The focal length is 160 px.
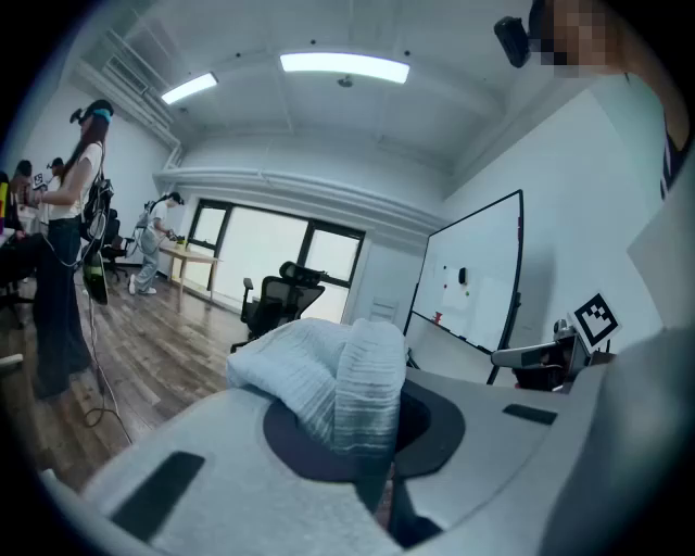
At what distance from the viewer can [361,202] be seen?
203.3 cm

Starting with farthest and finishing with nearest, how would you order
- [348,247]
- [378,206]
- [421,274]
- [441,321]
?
[348,247]
[378,206]
[421,274]
[441,321]

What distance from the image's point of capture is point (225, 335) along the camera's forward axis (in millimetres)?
1559

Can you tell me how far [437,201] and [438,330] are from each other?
187.7 cm

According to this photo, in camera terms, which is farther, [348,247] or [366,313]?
[348,247]

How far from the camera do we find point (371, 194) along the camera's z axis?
179.2cm

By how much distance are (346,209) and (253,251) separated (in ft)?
5.782

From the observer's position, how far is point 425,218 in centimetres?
199.8

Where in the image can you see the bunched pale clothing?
(326, 376)

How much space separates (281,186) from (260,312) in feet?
5.853

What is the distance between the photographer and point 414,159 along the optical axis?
85.95 inches

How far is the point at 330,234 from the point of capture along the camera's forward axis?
2.608 m

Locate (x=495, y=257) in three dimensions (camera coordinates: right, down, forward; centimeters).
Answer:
(82.9, -11.9, 77.2)

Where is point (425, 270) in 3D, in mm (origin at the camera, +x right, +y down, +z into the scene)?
(785, -80, 1689)

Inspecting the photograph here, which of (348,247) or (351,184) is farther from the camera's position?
(348,247)

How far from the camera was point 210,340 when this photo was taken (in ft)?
4.387

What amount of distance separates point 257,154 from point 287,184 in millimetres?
1068

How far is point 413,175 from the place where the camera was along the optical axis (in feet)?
7.202
